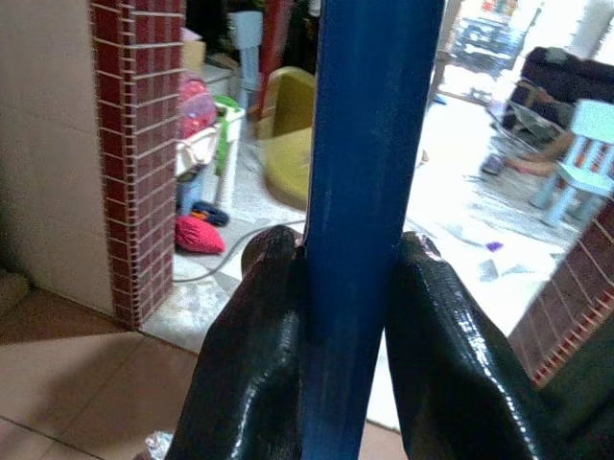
What's the distance from my viewpoint to the blue broom handle at x=370, y=145 (centimetres)? Leave out the unit.

6.6

Pixel x=177, y=25 closer than 50cm to the lens? Reply YES or NO.

NO

Tell me the distance from the viewpoint to pixel x=94, y=439. Report lengths in centimetres. Leave out the unit.

79.0

What's the z-distance of pixel x=212, y=299 from the camera (centimetres)? Leave out the unit.

111.1

Next, the distance between pixel x=252, y=333 and the blue broom handle at x=370, y=145. Report lengths in centimetres. Leave out the unit.

3.6

